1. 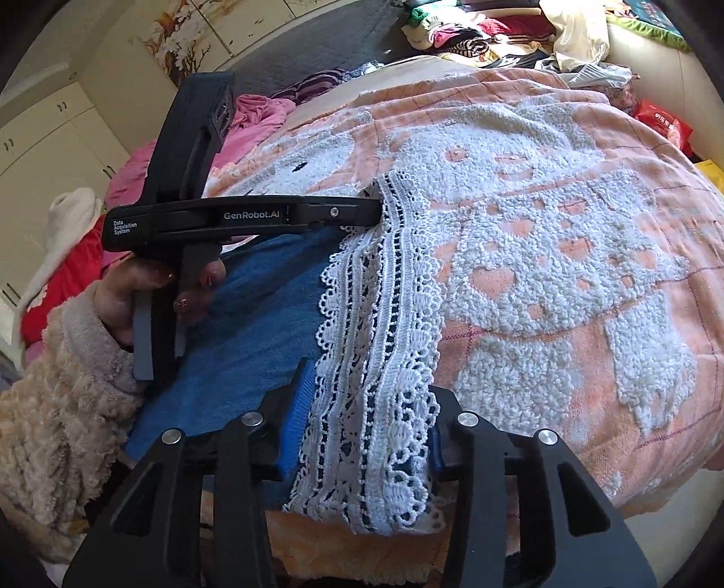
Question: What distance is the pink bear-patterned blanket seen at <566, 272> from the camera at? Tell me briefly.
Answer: 4.3 in from the camera.

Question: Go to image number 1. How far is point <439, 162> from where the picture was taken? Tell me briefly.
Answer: About 8.3 in from the camera.

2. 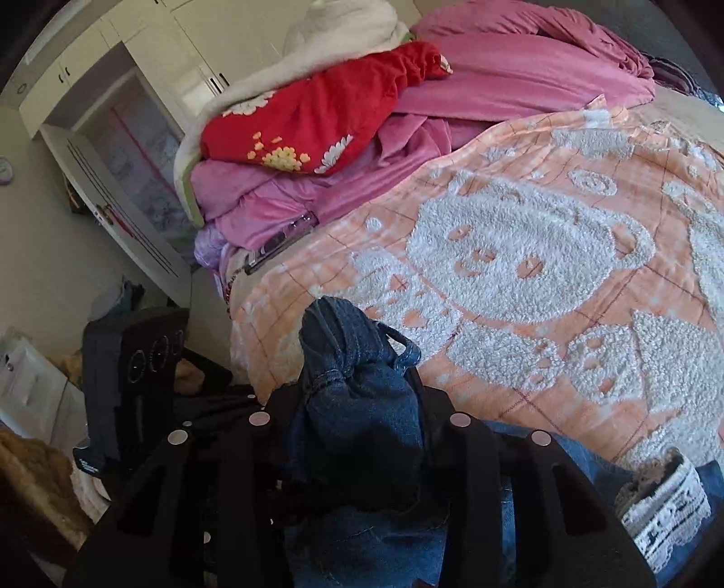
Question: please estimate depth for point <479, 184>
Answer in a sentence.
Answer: It's 11.6 in away.

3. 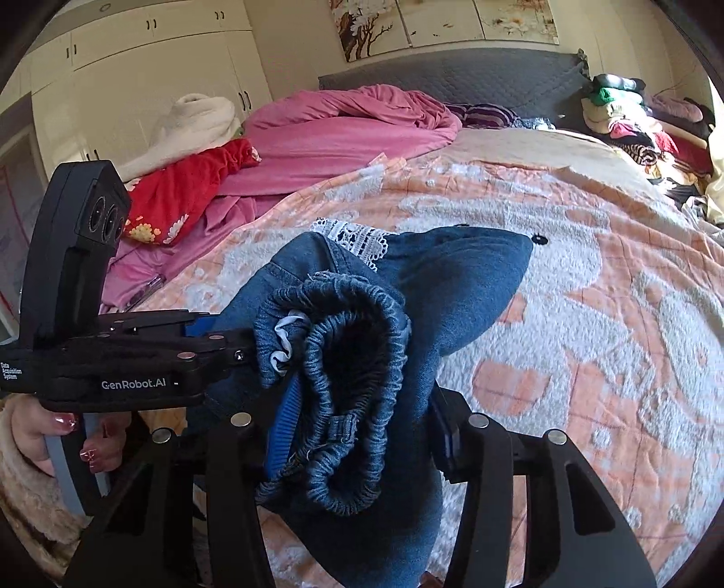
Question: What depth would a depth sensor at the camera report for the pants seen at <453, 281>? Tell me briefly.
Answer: Estimated at 5.1 in.

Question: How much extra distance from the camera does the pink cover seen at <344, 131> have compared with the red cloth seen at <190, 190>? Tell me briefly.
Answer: Just about 6.8 in.

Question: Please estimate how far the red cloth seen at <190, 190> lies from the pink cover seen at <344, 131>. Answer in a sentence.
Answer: They're about 18.0 in apart.

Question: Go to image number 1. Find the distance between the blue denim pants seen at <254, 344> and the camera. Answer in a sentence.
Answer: I'd say 6.5 in.

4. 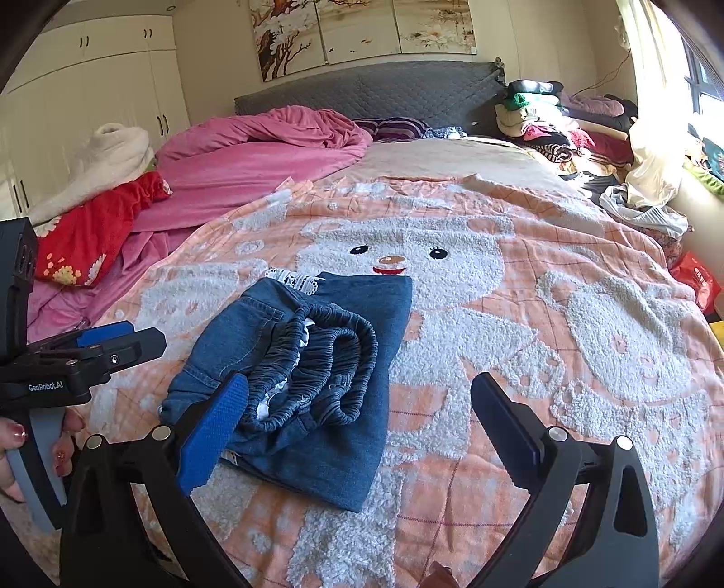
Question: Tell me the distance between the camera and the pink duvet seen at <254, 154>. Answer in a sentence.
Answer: It's about 27.6 in away.

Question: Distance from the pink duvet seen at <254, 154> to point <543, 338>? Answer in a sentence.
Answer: It's about 32.5 in.

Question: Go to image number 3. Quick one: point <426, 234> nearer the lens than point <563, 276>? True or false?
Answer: true

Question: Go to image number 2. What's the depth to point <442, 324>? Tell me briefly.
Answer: Around 8.4 in.

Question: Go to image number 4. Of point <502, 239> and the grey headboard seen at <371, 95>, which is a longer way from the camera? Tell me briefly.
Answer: The grey headboard seen at <371, 95>, I'd say.

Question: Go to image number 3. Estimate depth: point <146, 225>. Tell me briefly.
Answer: Roughly 19.0 in.

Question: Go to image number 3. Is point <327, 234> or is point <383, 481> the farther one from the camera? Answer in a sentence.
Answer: That's point <327, 234>.

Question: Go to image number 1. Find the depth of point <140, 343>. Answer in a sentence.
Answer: It's 6.2 in away.

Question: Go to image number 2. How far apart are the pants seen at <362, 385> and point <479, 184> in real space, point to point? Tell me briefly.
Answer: Around 11.5 in, point to point.

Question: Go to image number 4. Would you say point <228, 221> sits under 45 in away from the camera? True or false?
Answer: true

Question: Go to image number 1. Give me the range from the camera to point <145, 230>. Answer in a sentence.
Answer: Point <145, 230> sits about 4.4 in away.

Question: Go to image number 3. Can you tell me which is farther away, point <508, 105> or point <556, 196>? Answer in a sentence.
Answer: Point <508, 105> is farther.

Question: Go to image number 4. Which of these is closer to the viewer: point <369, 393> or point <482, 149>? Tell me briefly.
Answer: Point <369, 393>, by the look of it.

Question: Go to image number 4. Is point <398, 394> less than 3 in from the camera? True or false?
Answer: false

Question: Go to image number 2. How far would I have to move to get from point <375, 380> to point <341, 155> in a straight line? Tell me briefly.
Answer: Around 16.1 in.

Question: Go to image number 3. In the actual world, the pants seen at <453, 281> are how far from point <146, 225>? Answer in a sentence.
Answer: The distance is about 25.9 in.

